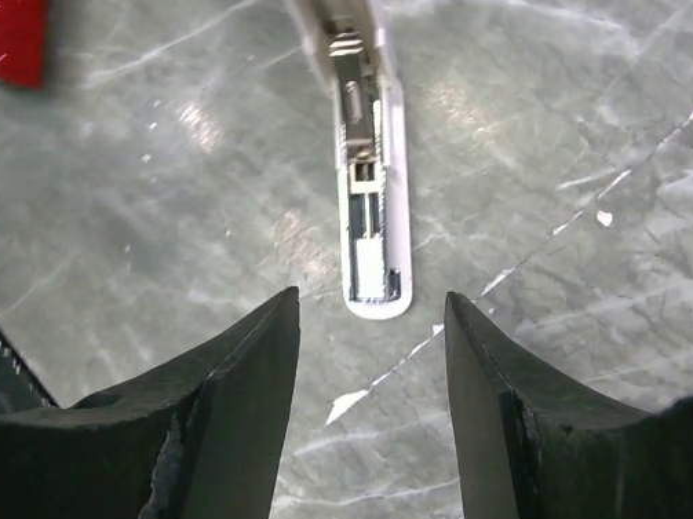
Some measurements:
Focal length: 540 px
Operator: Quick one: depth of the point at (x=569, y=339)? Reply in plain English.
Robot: That's 0.225 metres.
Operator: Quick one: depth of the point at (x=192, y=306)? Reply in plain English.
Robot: That's 0.262 metres.
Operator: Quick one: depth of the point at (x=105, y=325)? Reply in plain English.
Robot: That's 0.273 metres.
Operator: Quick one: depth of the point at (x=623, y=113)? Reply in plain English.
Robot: That's 0.214 metres.
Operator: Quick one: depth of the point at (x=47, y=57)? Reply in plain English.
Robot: That's 0.271 metres.
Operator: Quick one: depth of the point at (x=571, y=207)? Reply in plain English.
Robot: That's 0.221 metres.
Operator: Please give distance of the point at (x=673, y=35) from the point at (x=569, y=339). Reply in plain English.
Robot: approx 0.133 metres
